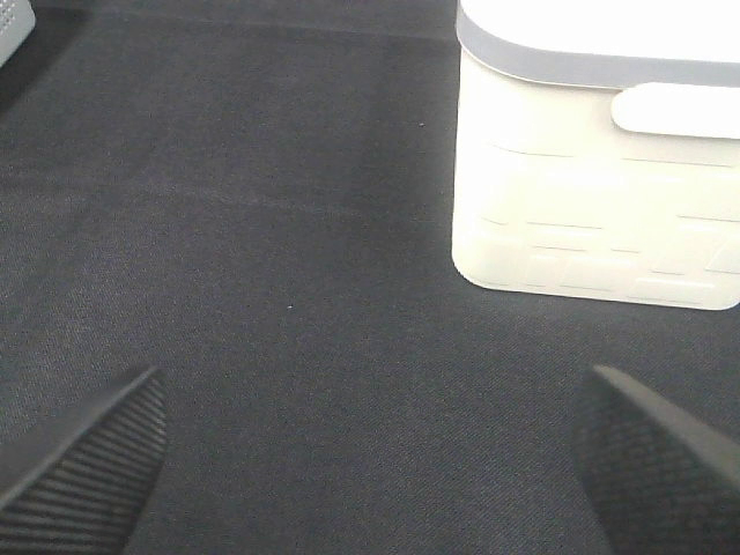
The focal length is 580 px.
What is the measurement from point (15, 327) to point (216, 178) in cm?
19.2

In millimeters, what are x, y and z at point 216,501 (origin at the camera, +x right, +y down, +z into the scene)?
(-89, 142, 340)

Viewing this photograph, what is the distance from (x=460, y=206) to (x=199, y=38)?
419 mm

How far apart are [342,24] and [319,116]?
0.169 m

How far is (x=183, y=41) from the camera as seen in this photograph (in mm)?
650

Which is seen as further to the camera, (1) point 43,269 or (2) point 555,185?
(1) point 43,269

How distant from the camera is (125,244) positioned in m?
0.460

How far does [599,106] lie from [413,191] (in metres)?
0.216

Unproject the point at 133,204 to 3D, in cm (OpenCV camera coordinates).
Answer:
(-19.9, -4.5, 48.8)

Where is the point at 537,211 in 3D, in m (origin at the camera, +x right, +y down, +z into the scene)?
(0.105, -0.029, 0.365)

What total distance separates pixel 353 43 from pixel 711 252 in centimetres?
43.2

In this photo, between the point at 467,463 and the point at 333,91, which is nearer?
the point at 467,463

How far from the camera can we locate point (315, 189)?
50.2 cm

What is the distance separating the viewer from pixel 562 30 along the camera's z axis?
295mm

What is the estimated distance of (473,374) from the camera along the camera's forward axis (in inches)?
15.43

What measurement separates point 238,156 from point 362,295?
0.629 feet

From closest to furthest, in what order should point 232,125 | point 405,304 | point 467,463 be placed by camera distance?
1. point 467,463
2. point 405,304
3. point 232,125

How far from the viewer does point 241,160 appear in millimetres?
525

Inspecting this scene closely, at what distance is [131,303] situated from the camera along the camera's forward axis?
0.425 m

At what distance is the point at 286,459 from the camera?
355mm

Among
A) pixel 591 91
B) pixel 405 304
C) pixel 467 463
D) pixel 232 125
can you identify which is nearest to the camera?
pixel 591 91

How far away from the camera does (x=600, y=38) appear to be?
0.953 ft

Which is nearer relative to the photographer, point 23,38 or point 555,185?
point 555,185
